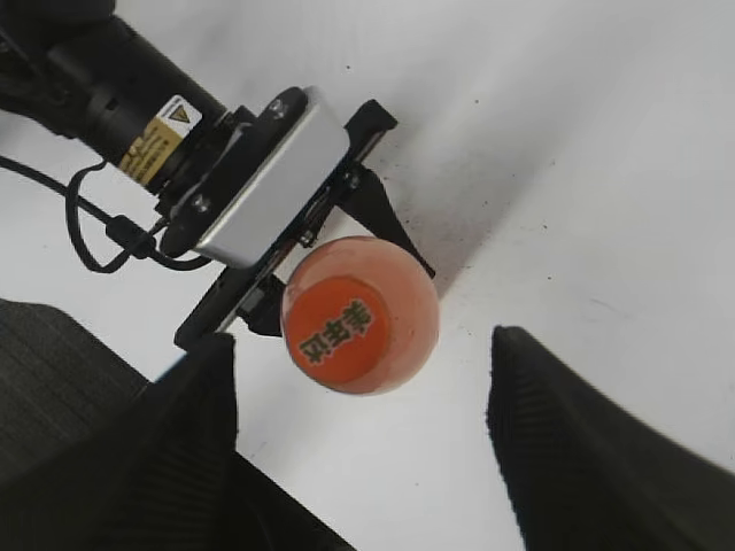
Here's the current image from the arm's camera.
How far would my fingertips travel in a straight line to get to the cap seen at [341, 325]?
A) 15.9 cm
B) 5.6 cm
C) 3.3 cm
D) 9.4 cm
C) 3.3 cm
